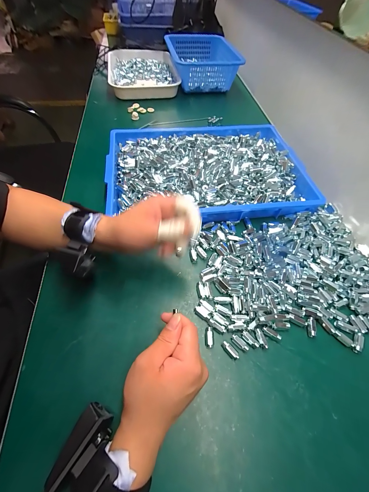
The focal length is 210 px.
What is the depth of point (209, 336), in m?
0.29
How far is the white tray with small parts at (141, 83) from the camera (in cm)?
75.3
